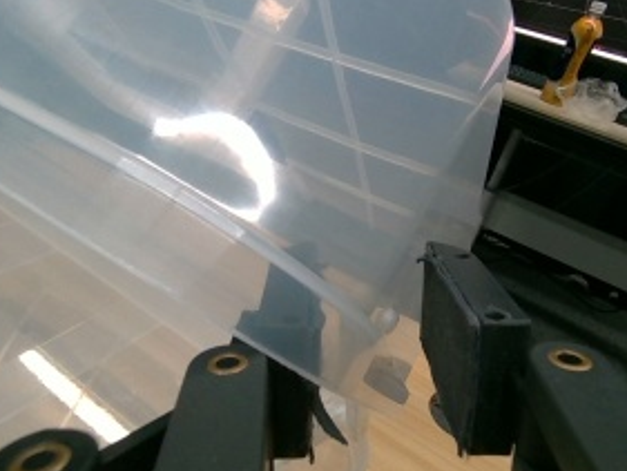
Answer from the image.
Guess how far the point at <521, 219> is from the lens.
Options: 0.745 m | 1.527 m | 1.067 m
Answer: 1.527 m
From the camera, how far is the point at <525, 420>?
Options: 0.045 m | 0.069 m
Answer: 0.069 m
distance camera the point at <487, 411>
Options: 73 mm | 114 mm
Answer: 73 mm
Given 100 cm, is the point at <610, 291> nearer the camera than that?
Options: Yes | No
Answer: No
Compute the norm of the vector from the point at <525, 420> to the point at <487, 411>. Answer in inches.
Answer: 0.2 in
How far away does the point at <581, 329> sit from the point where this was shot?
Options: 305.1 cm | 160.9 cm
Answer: 160.9 cm
